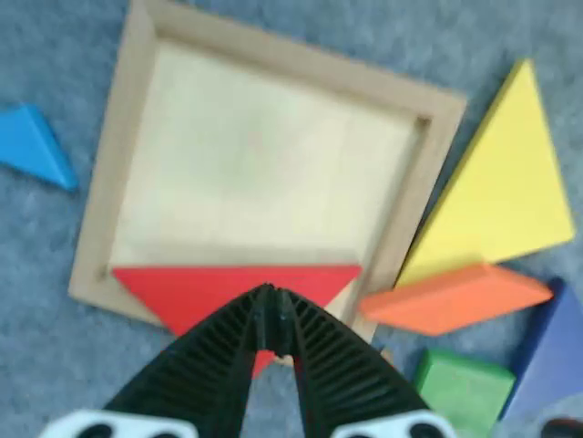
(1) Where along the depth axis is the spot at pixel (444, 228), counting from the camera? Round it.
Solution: 15 centimetres.
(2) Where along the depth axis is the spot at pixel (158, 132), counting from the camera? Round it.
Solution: 16 centimetres.
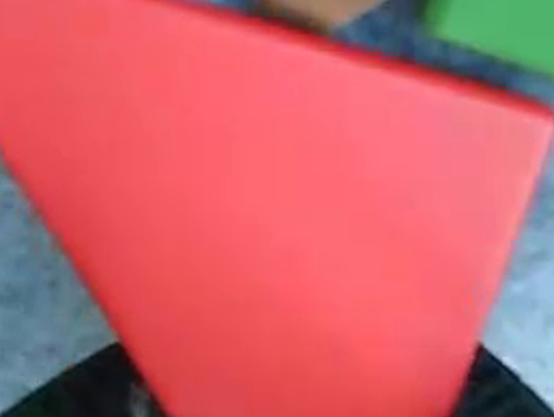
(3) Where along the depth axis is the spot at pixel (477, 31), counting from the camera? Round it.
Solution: 9 centimetres.
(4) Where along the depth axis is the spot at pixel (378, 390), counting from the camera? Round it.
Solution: 11 centimetres.
